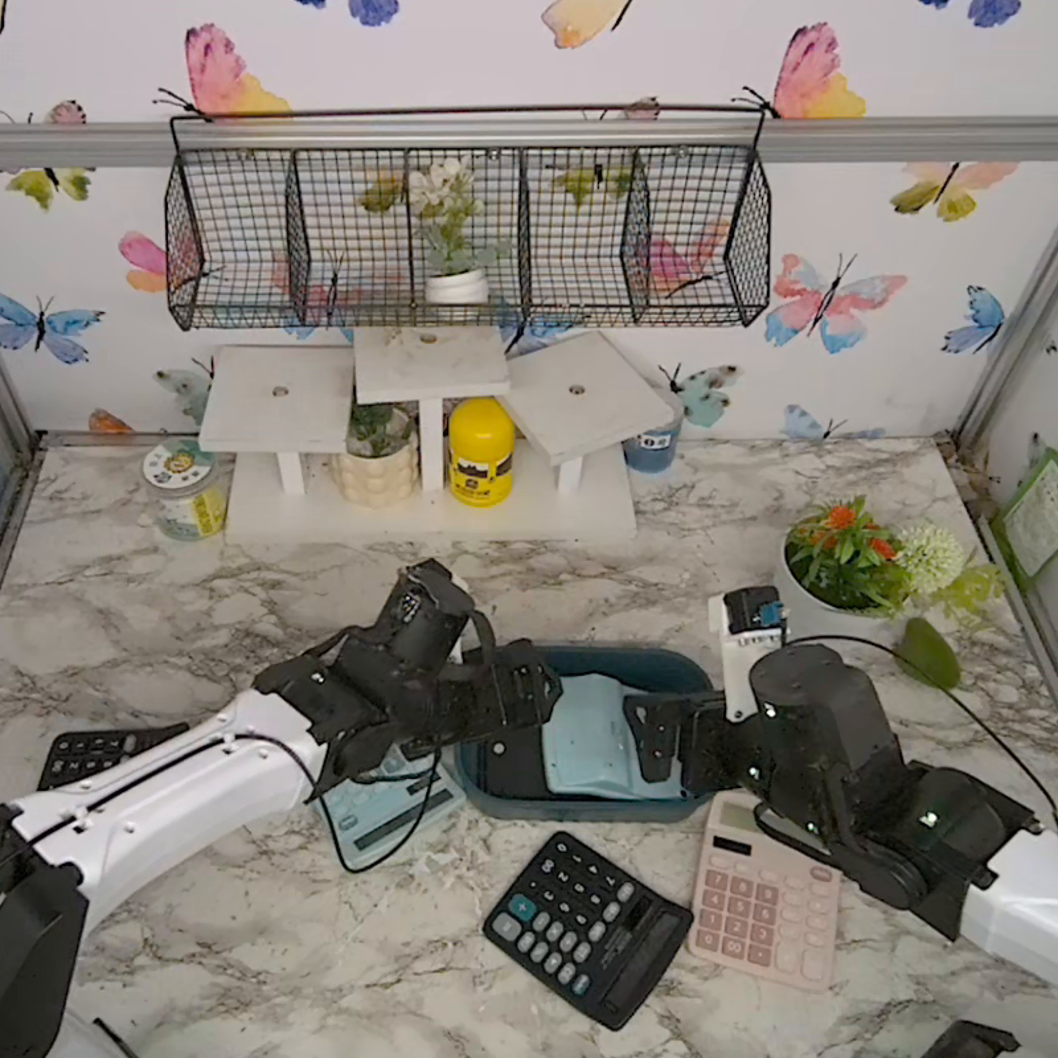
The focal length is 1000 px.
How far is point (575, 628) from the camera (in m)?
1.07
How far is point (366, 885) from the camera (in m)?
0.89
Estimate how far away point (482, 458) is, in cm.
109.1
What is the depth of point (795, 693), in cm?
59.0
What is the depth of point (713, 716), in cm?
70.0
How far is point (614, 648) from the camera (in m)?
1.05
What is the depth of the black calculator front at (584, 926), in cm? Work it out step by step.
Edges: (547, 986), (622, 867)
True span ≈ 11.6 cm
Span in the image = √((622 - 547)² + (986 - 867)²) = 141 px
Depth = focal length · true span / span in the image = 1000 · 11.6 / 141 = 82.3 cm
